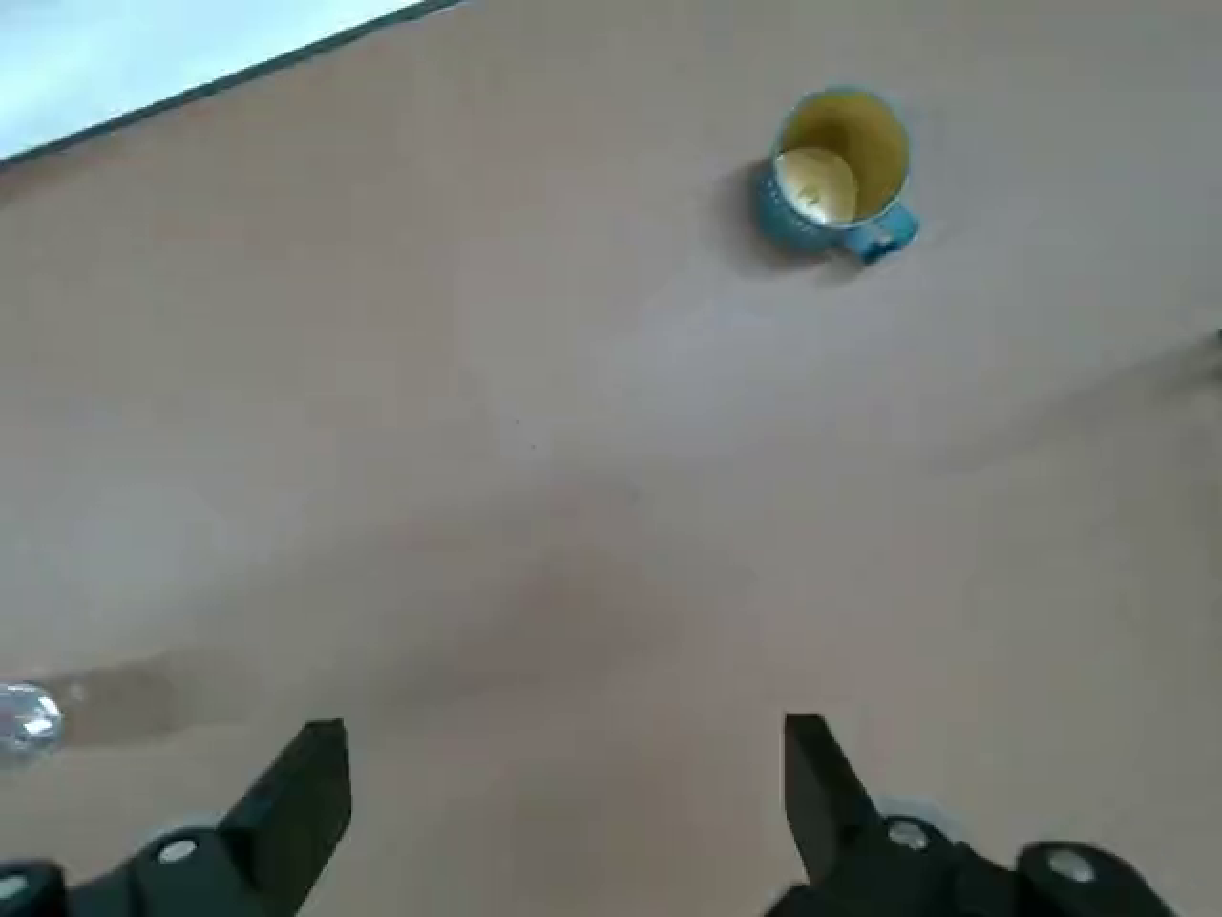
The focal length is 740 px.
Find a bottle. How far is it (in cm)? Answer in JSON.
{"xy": [31, 721], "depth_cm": 55.9}
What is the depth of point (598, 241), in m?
0.53
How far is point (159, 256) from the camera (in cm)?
55.0
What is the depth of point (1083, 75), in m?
0.51
